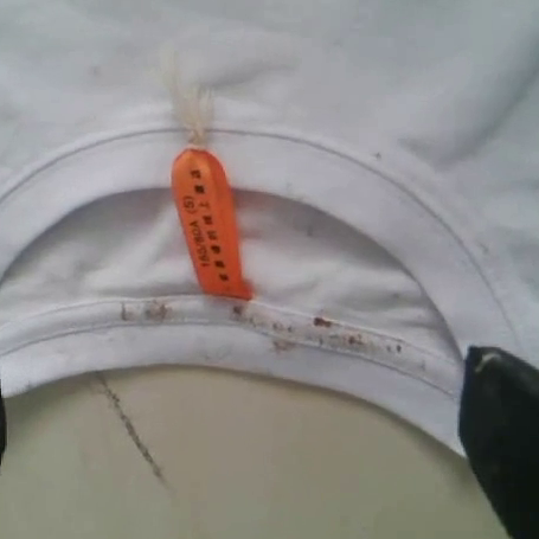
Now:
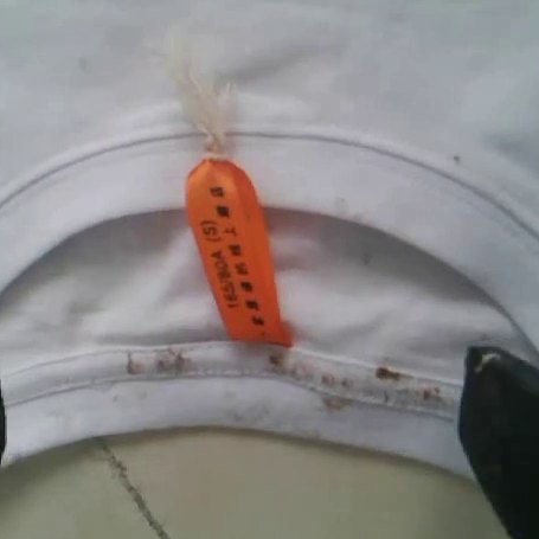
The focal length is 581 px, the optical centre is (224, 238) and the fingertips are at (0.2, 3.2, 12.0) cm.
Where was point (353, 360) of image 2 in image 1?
[296, 311]
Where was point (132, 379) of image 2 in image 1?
[124, 325]
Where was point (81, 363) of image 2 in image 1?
[84, 310]
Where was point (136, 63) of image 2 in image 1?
[135, 70]
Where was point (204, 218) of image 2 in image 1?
[185, 194]
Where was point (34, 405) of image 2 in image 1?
[45, 344]
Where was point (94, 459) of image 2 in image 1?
[93, 391]
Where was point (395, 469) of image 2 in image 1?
[326, 399]
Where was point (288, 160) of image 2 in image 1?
[252, 152]
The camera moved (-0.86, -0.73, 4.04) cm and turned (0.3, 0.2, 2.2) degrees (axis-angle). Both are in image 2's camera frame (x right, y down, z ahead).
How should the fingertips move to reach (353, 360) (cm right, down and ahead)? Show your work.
Same point in image 1: (296, 311)
Lens distortion: small
Corrected for the turn = (296, 311) rotated by (-0.3, -0.2, -2.2) degrees = (297, 311)
Disparity in x = 297 − 353 = -56 px
Pixels from centre = 297 − 224 = 73 px
Depth = (focal length × move right − pixels from centre × move ahead) ÷ disparity = (581 × (-0.86) − 73 × 4.04) ÷ (-56) = (-499.66 − 294.92) ÷ (-56) = -794.58 ÷ (-56) = 14.2 cm
Right of the camera = (x − centre x) × depth ÷ focal length = (353 − 224) × 14.2 ÷ 581 = 3.2 cm
Down from the camera = (y − centre y) × depth ÷ focal length = (360 − 238) × 14.2 ÷ 581 = 3.0 cm
From the fingertips = (right, down, depth) − fingertips = (3.2, 3.0, 14.2) − (0.2, 3.2, 12.0) = (3.0, -0.2, 2.2) cm
If I closed now, would that point be between the fingertips? no
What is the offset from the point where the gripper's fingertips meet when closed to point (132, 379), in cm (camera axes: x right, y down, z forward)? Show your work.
Same point in image 1: (124, 325)
Lens distortion: small
Corrected for the turn = (124, 325) rotated by (-0.3, -0.2, -2.2) degrees = (125, 332)
Disparity in y = 332 − 379 = -47 px
Pixels from centre = 332 − 238 = 94 px
Depth = (focal length × move down − pixels from centre × move ahead) ÷ disparity = (581 × (-0.73) − 94 × 4.04) ÷ (-47) = (-424.13 − 379.76) ÷ (-47) = -803.89 ÷ (-47) = 17.1 cm
Right of the camera = (x − centre x) × depth ÷ focal length = (132 − 224) × 17.1 ÷ 581 = -2.7 cm
Down from the camera = (y − centre y) × depth ÷ focal length = (379 − 238) × 17.1 ÷ 581 = 4.1 cm
From the fingertips = (right, down, depth) − fingertips = (-2.7, 4.1, 17.1) − (0.2, 3.2, 12.0) = (-2.9, 0.9, 5.1) cm
If I closed now, would that point be between the fingertips? no
